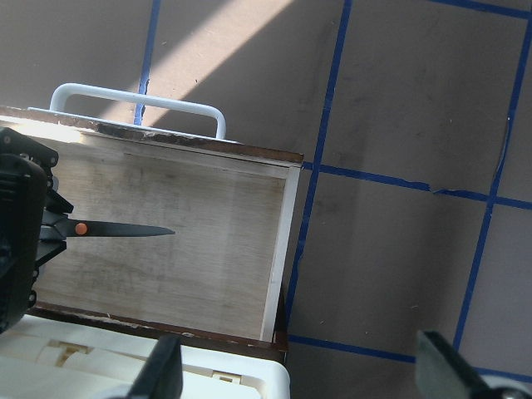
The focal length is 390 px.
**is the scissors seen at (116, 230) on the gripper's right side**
No.

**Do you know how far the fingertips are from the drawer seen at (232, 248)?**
0.24 metres.

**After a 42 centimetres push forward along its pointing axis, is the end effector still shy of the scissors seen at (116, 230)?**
No.

